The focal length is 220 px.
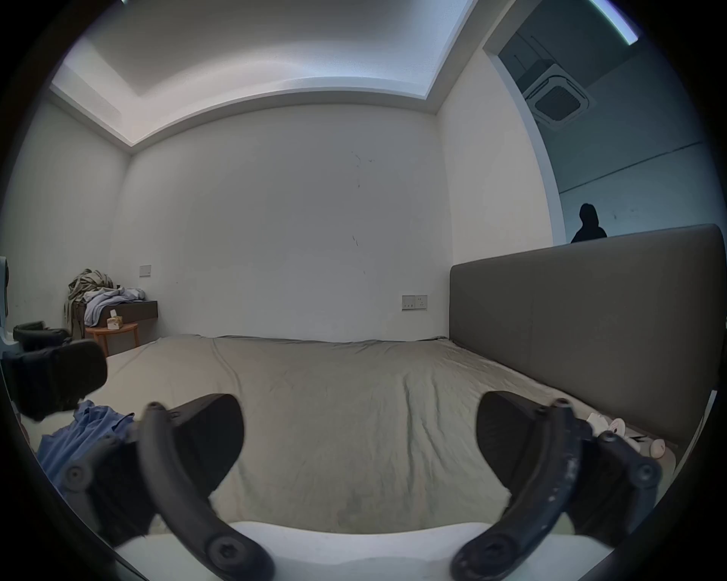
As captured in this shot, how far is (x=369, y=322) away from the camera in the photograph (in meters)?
1.38

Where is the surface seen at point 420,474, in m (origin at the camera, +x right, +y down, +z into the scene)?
(0.110, 0.355, 0.305)

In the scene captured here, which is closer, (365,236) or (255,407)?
(255,407)

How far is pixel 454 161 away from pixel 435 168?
0.17 metres

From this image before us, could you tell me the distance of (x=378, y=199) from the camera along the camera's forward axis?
1364mm

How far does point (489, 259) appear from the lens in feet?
3.11

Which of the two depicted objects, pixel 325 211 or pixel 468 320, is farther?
pixel 325 211

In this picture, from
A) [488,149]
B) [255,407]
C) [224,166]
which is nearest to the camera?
[255,407]

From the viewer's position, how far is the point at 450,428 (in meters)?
0.45

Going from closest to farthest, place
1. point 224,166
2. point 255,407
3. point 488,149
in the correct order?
1. point 255,407
2. point 488,149
3. point 224,166

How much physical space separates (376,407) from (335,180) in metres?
1.35

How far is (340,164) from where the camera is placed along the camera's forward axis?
133.3 cm

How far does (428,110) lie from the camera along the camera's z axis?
4.457ft

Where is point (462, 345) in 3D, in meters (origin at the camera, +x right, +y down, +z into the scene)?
(0.594, 0.325, 1.175)

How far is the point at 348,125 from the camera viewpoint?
1.33 m

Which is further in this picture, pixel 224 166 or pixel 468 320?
pixel 224 166

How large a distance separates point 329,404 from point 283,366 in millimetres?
384

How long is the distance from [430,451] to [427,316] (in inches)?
43.17

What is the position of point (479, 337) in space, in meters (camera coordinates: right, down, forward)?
(0.608, 0.241, 1.008)

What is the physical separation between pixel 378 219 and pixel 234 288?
1.07m

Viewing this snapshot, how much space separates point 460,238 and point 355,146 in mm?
998

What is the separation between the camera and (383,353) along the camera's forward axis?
1113 mm

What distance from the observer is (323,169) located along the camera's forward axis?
1.32 meters
